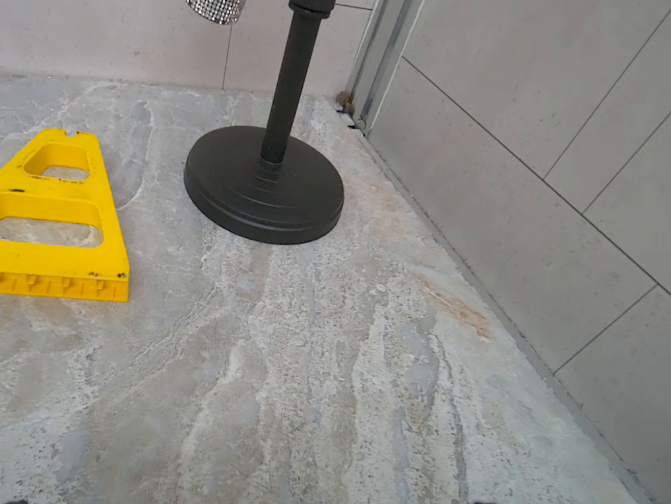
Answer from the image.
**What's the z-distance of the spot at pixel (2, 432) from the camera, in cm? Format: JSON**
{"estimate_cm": 15.6}

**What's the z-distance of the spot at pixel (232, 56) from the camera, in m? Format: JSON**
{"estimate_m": 0.434}

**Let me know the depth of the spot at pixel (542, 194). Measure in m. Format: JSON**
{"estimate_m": 0.350}

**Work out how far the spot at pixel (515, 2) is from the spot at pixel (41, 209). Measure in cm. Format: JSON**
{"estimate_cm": 36.7}

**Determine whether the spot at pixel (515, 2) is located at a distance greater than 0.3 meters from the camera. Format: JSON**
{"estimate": true}

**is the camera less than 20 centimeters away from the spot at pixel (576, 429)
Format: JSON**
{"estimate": false}

